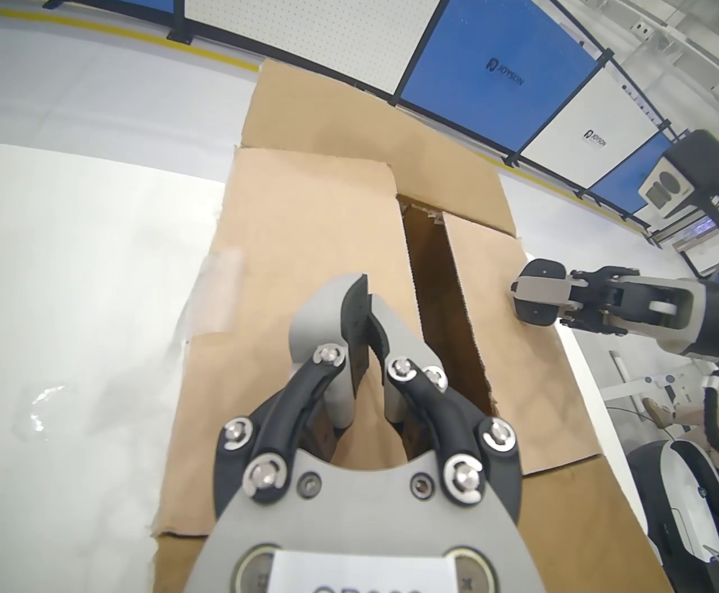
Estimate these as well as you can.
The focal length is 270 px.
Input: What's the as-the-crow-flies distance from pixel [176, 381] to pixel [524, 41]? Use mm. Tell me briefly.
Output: Estimated: 2978 millimeters.
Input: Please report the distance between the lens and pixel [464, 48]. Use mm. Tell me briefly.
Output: Estimated at 1913 millimeters.
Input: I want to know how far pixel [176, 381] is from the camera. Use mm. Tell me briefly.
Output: Roughly 248 millimeters.
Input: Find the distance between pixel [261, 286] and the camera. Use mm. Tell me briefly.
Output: It's roughly 153 millimeters from the lens.
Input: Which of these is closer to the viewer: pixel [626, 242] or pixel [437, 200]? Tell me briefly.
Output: Pixel [437, 200] is nearer the lens.
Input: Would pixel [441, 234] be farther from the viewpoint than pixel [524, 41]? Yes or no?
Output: no
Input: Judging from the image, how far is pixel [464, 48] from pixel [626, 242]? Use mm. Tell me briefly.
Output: The distance is about 3439 millimeters.
